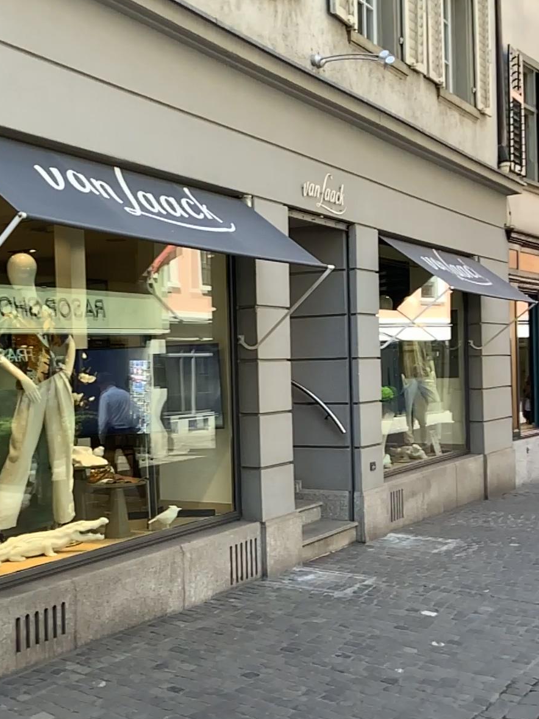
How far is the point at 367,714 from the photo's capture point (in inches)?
176

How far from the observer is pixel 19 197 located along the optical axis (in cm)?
479

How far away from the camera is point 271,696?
4644mm

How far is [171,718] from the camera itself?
4308mm
